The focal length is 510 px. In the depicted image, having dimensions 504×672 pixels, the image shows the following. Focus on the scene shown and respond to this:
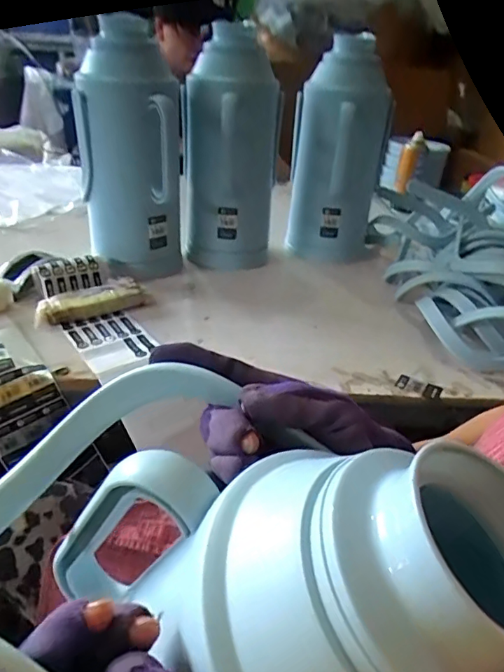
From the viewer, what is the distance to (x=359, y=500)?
0.605 ft

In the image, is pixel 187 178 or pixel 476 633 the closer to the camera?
pixel 476 633

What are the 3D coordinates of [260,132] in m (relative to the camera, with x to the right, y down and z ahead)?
(0.013, -0.328, 0.818)

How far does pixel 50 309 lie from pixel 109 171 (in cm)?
31.2

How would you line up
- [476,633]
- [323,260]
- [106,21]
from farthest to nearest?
[323,260], [106,21], [476,633]

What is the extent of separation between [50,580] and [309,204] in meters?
0.72

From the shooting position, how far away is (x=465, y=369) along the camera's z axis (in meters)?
0.67

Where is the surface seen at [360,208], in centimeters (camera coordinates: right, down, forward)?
(20.1, -23.8, 94.4)

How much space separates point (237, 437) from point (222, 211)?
64.6cm

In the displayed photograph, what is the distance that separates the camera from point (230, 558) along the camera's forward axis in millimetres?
197

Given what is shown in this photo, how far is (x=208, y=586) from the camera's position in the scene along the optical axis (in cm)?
18.8

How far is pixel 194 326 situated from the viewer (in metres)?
0.74

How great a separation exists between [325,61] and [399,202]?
47.2 centimetres

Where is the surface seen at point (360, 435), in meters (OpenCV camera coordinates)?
(0.061, 0.056, 0.286)

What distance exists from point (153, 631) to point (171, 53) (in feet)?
4.91

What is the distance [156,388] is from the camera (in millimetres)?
301

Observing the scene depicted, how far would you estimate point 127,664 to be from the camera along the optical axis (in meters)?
0.17

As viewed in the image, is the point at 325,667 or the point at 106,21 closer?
the point at 325,667

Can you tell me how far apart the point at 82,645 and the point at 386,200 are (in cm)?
119.1

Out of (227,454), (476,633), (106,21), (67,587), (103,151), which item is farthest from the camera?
(103,151)

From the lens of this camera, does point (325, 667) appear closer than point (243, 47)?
Yes

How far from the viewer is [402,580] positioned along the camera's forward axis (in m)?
0.17

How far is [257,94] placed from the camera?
79.1 cm
